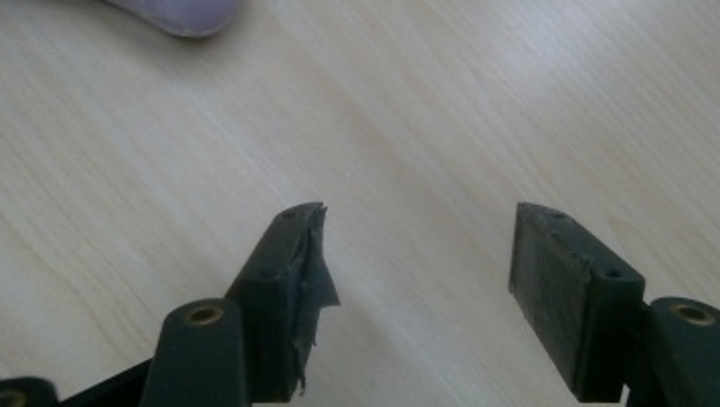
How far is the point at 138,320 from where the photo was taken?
0.448 feet

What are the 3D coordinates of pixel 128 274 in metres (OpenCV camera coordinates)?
(-0.073, 0.022, 0.140)

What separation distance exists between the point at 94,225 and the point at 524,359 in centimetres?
16.0

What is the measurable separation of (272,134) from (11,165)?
0.082 metres

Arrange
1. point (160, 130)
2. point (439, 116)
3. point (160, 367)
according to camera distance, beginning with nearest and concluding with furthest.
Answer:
point (160, 367)
point (160, 130)
point (439, 116)

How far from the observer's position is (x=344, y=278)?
0.521ft

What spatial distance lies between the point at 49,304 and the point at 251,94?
9.6cm

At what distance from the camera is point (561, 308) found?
80mm

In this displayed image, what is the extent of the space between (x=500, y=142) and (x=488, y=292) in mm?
70

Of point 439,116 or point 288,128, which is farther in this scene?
point 439,116

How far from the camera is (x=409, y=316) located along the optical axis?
16.1cm

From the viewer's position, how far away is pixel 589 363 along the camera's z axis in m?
0.072

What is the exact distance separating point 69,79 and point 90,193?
0.043m

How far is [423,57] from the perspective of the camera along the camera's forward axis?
0.667 feet

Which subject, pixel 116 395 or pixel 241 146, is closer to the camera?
pixel 116 395

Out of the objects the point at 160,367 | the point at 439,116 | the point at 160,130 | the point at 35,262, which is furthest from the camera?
the point at 439,116

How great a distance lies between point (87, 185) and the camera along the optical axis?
0.146 m

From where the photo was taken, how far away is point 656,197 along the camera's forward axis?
218 millimetres

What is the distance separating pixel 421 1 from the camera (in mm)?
214

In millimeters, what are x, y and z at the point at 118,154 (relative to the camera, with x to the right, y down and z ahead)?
(-81, -16, 151)

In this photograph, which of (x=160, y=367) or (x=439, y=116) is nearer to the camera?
(x=160, y=367)

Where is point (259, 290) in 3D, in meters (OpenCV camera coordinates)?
(-0.016, 0.014, 0.071)

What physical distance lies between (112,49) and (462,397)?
17.9cm
